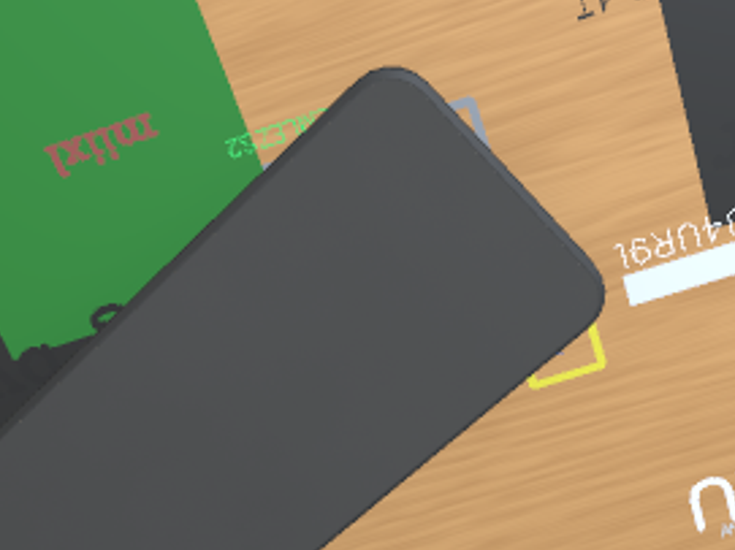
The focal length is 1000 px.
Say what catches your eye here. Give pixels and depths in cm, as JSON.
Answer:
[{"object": "phone", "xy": [277, 375], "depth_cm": 23.6}]

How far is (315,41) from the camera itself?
0.22 metres

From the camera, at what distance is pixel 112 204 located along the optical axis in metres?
0.23

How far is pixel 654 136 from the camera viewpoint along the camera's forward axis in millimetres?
223

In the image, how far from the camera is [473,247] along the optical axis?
0.736 feet

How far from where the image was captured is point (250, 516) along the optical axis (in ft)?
0.82
